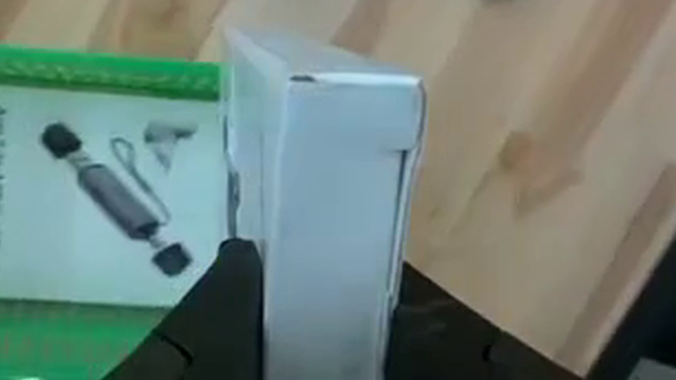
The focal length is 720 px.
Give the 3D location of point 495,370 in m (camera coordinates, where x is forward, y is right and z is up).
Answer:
(0.070, 0.014, -0.017)

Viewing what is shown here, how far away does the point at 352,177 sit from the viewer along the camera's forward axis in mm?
77

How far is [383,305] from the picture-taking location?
0.083 meters

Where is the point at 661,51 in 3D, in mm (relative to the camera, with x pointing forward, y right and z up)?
(335, 142, 62)

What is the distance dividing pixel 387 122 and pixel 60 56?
6.72 inches

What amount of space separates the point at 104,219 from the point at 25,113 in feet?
0.164

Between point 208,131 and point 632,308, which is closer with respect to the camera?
point 208,131

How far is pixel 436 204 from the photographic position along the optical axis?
1.054 ft

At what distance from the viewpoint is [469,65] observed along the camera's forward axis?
0.313 m

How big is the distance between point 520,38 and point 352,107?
0.260m

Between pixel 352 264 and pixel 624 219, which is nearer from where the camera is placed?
pixel 352 264

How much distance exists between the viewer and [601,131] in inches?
13.20

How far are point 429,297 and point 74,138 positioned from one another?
20.4 cm

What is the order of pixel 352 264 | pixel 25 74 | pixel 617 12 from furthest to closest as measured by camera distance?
pixel 617 12 → pixel 25 74 → pixel 352 264

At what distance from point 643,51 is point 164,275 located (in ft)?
0.755

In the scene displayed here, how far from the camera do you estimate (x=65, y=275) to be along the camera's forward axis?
26.8 centimetres

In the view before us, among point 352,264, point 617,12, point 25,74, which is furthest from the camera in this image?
point 617,12

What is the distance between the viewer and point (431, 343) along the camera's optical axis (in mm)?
75

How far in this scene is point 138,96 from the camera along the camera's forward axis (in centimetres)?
26.1

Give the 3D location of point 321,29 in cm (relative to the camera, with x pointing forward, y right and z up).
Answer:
(29.3, -0.7, 6.6)

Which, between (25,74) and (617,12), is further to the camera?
(617,12)

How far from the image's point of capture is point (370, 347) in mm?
83

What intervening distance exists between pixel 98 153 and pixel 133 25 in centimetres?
5.3
